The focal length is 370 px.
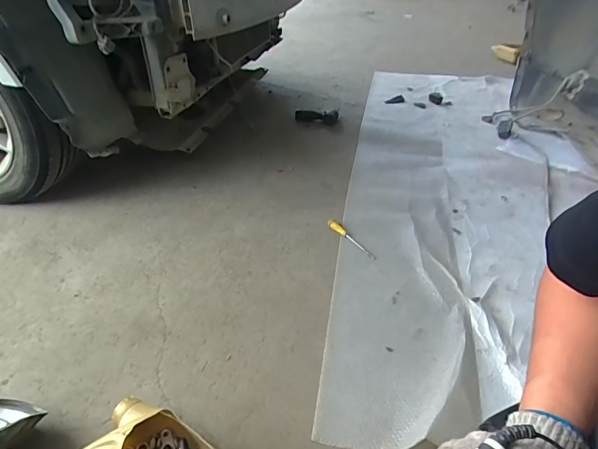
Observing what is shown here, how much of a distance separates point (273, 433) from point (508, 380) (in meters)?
0.506

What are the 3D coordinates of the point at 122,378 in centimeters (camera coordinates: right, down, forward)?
(-37.6, 32.7, 78.2)

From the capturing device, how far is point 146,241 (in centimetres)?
112.5

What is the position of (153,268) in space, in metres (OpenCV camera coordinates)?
(-0.413, 0.124, 1.044)

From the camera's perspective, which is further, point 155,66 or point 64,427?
point 155,66

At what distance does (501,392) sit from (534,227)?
2.159ft

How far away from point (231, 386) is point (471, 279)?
689mm

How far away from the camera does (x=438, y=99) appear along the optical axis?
2.153 metres

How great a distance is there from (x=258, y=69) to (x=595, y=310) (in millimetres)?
2186

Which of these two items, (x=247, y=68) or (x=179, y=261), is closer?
(x=179, y=261)

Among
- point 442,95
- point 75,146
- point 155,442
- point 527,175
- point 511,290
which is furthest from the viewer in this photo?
point 442,95

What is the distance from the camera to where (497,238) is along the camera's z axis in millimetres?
1159

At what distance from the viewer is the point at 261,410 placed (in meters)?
0.730

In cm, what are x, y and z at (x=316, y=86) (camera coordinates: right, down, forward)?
(10.8, -85.2, 228.2)

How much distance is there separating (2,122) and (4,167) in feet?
0.524

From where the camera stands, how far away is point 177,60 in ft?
3.940

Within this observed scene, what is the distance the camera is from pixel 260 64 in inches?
86.52

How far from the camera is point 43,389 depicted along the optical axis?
763mm

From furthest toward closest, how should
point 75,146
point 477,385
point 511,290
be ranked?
1. point 75,146
2. point 511,290
3. point 477,385

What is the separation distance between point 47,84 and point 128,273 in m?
0.570

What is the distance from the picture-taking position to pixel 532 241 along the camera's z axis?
3.722 feet

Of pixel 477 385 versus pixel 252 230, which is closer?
pixel 477 385

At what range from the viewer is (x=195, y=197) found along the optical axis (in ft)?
4.289
